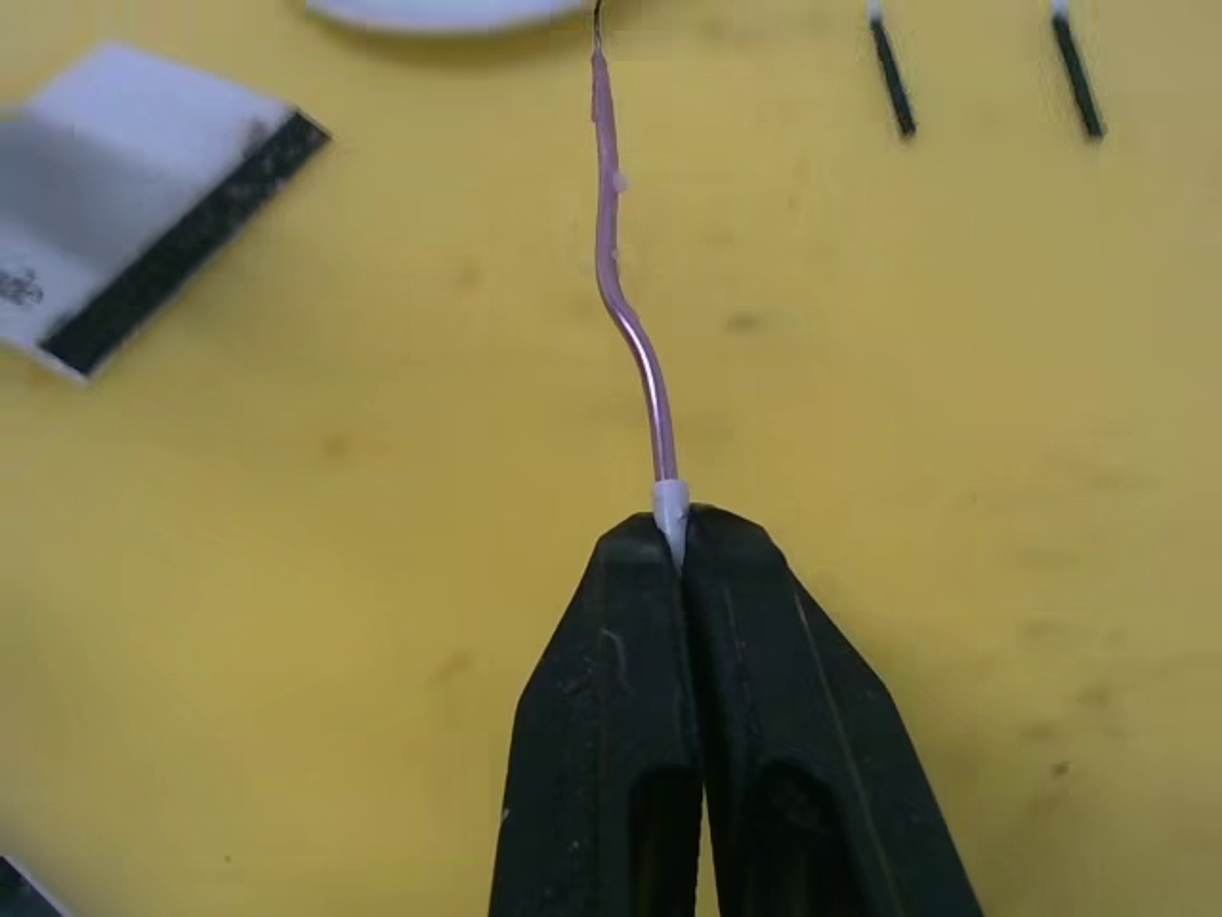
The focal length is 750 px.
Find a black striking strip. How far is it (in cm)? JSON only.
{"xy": [90, 335], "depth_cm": 15.6}
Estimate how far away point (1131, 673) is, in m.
0.122
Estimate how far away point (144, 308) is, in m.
0.160
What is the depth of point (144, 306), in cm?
16.0
